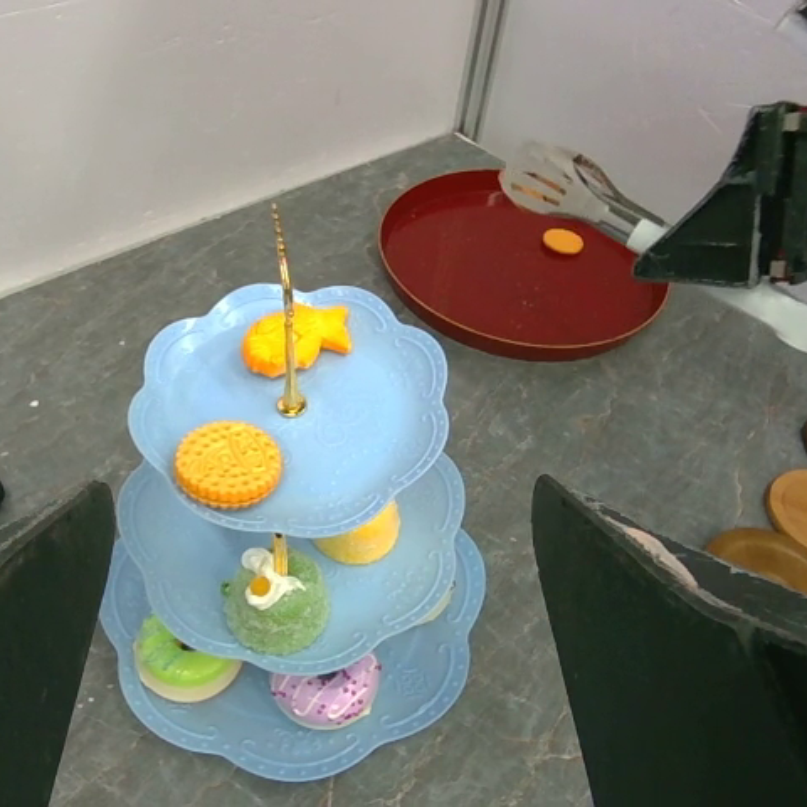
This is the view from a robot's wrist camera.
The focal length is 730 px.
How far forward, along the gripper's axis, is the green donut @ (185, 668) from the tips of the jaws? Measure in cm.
7.7 cm
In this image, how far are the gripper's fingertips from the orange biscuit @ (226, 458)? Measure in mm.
180 mm
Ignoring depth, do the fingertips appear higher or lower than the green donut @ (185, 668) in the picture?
higher
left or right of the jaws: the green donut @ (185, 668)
left
